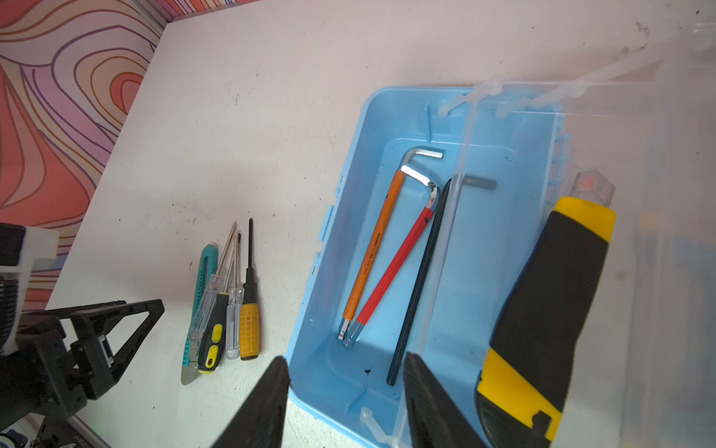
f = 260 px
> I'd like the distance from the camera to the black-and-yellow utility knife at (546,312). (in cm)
The camera is separated from the black-and-yellow utility knife at (546,312) by 14.9 cm.
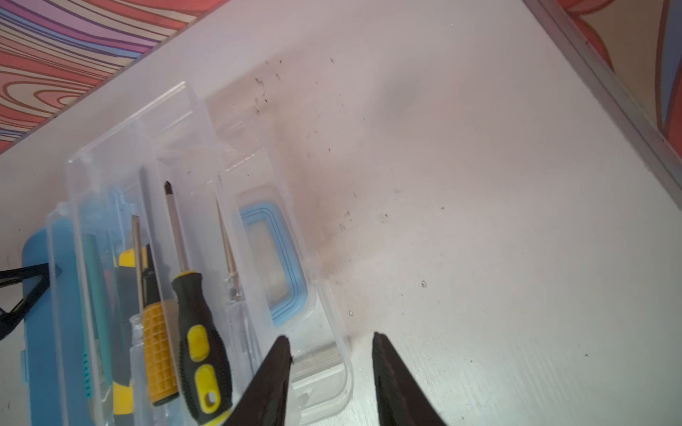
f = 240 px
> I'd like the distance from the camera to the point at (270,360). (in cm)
The camera is separated from the point at (270,360) by 7.8 cm.
